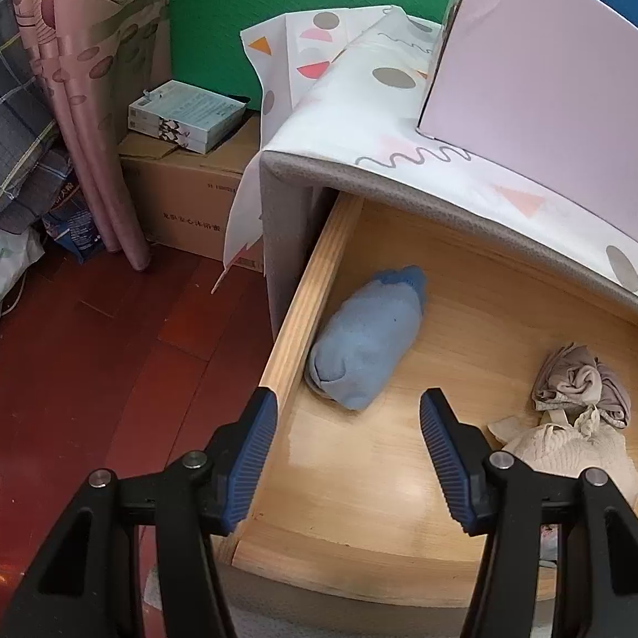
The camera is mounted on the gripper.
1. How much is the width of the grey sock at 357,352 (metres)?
About 0.049 meters.
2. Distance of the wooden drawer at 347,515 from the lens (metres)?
About 0.192 meters.
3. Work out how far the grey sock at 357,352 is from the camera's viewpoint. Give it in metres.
About 0.197 meters.
